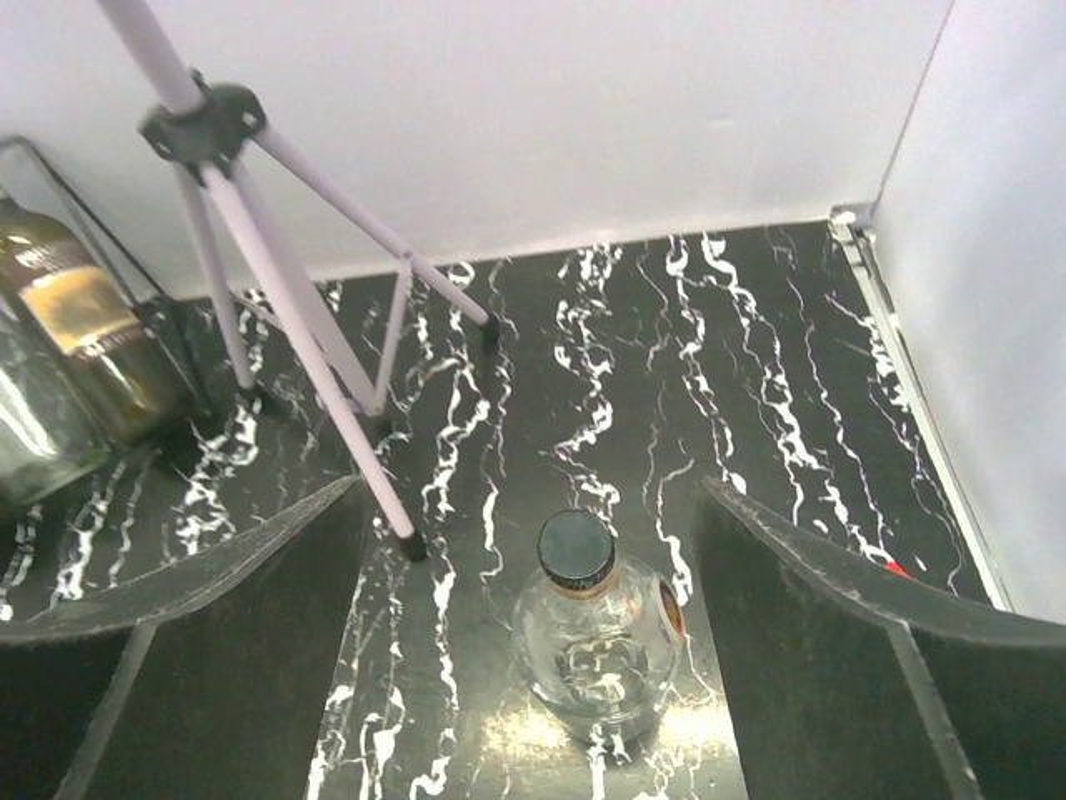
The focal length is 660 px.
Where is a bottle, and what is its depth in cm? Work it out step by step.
Pixel: (130, 387)
Edge pixels: (45, 335), (112, 286)
Span in the image = √((112 − 45)² + (335 − 286)²) = 83 px
Real span ≈ 6.5 cm
Depth = focal length × real span / span in the image = 660 × 6.5 / 83 = 51.7 cm
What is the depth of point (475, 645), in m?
0.47
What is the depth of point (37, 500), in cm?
58.7
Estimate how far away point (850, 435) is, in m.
0.52
